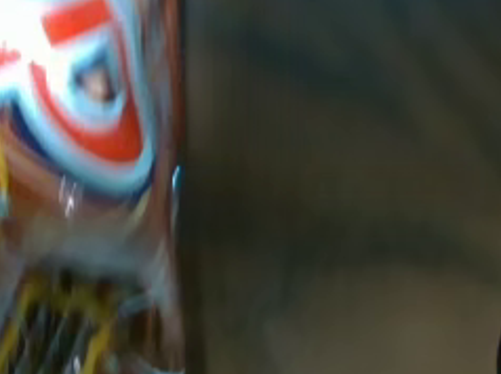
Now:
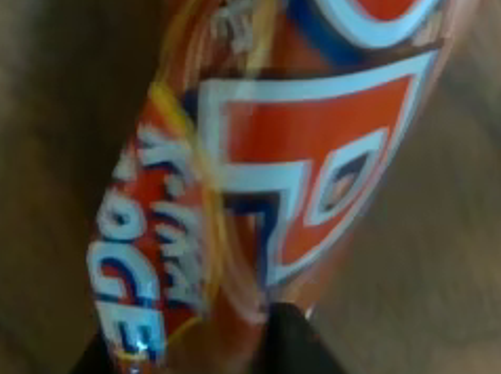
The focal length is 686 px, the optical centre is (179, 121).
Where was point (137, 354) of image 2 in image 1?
moved
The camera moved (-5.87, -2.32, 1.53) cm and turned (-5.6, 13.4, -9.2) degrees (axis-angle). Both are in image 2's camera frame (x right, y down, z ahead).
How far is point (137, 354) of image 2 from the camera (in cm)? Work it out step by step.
In image 1: it moved, so can't triangulate
Estimated depth ≈ 7.5 cm
